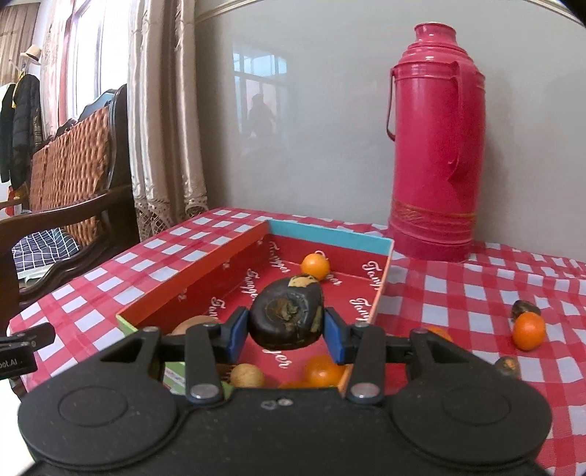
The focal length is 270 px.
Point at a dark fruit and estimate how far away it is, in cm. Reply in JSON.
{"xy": [285, 319], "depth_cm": 12.4}
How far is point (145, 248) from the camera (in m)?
0.433
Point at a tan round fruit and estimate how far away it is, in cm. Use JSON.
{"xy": [249, 375], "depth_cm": 16.4}
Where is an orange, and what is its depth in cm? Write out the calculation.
Pixel: (316, 265)
Edge pixels: (303, 259), (329, 272)
Apparent span = sqrt((329 - 303)^2 + (272 - 259)^2) = 29 px
Physical span ≈ 3.4 cm
Distance = focal length * physical span / apparent span = 270 * 3.4 / 29 = 31.7 cm
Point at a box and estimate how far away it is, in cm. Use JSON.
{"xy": [226, 278], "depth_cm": 29.9}
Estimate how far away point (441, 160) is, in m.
0.300
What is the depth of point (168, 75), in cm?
52.5
